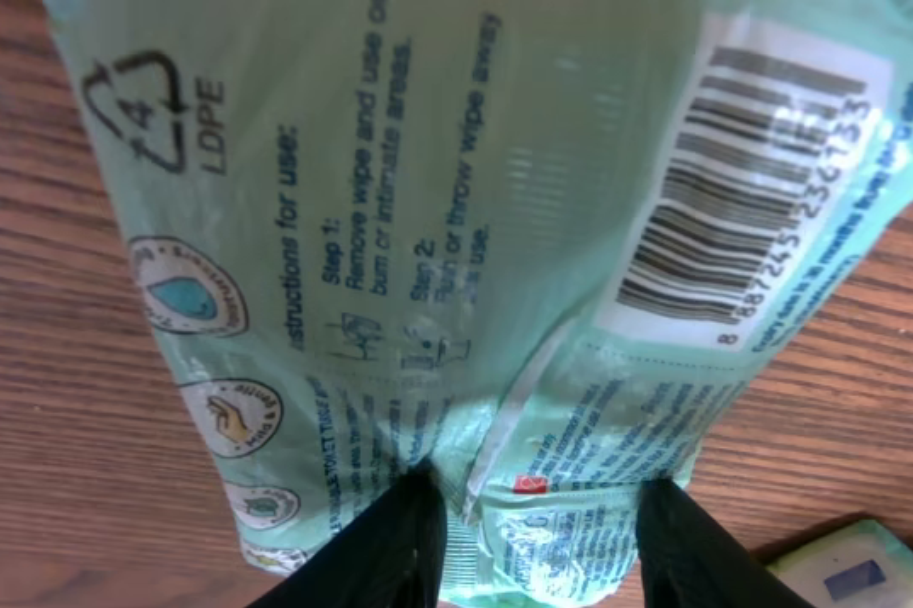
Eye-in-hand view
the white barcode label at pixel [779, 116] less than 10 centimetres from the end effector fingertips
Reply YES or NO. YES.
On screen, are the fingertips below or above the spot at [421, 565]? Above.
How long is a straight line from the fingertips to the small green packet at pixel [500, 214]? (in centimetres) 6.0 centimetres.
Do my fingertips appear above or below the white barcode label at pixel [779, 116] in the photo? Below.
